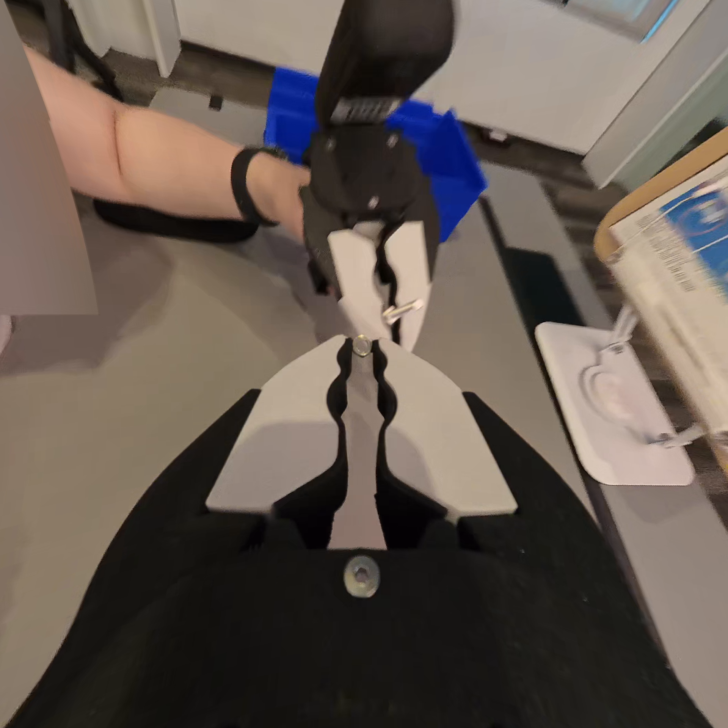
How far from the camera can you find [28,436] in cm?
24.6

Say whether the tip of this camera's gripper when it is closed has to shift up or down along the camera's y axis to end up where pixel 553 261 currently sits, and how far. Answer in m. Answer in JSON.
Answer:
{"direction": "up", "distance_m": 0.174}

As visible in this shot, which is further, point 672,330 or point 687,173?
point 687,173

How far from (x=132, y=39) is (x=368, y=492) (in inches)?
115.00

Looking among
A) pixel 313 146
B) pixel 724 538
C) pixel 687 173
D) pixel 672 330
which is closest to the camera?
pixel 313 146

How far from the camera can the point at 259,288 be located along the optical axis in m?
0.370

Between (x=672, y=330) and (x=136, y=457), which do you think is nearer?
(x=136, y=457)

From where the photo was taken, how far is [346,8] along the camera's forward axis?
0.119 meters

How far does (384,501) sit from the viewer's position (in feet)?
0.245

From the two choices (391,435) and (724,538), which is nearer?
(391,435)

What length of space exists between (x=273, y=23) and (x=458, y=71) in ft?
4.261

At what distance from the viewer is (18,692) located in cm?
18.4

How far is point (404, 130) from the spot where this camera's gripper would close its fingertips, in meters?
0.540

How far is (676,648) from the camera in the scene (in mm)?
282

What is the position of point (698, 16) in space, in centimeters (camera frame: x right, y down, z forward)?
(225.4, -234.4, 206.0)

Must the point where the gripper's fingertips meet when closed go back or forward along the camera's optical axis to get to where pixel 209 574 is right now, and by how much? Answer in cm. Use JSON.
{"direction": "back", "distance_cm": 9.4}

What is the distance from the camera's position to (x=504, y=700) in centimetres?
3.8

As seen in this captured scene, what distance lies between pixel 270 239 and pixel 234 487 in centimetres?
40.9

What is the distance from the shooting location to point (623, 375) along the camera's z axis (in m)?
0.433

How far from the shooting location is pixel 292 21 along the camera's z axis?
1.961m

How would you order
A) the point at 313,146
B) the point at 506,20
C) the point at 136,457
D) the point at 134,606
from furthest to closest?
the point at 506,20 > the point at 136,457 > the point at 313,146 > the point at 134,606

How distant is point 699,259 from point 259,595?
0.414 meters

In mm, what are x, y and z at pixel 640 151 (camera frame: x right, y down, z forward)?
(2333, -1792, 2576)

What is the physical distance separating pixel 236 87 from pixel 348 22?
2.623 m

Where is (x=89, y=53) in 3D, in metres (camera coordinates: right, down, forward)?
(-1.180, -1.335, 1.314)

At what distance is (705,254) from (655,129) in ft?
10.521

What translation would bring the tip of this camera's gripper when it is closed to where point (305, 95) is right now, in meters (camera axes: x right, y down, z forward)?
(-0.089, -0.398, 0.320)
